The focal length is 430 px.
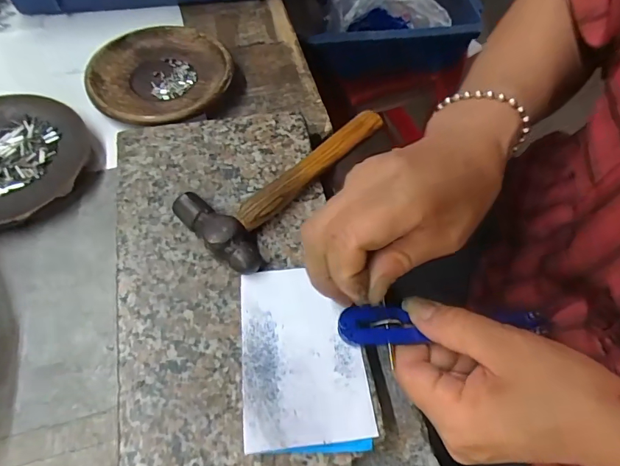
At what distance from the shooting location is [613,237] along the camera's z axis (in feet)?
0.657

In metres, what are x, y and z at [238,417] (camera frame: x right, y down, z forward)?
(-0.036, 0.093, 0.215)

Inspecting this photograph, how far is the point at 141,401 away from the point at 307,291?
0.103 m

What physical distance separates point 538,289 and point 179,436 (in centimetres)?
24.1

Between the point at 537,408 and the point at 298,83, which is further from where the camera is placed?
the point at 298,83

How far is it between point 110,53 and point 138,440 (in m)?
0.307

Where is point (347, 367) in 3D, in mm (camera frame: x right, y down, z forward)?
(20, 72, 228)

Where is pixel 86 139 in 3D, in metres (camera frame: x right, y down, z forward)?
(-0.170, -0.071, 0.325)

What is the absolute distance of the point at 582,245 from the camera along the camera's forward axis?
0.730 ft

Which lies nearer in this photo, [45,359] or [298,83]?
[45,359]

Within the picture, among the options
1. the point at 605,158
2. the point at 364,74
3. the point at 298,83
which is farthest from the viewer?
the point at 364,74

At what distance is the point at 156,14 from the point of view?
16.37 inches

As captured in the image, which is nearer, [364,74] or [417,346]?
[417,346]

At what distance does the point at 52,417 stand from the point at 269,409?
12.4cm

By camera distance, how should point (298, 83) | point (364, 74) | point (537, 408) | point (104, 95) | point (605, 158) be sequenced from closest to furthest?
point (537, 408) < point (605, 158) < point (104, 95) < point (298, 83) < point (364, 74)

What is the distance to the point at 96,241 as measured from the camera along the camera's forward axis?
0.937ft

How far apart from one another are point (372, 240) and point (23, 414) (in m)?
0.213

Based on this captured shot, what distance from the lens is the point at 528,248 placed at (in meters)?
0.307

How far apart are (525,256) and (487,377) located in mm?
133

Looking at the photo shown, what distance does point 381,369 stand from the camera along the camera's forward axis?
0.254 metres

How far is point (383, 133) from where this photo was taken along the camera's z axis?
43.96 inches

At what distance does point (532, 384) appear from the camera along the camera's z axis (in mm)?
191

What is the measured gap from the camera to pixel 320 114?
1.179 ft
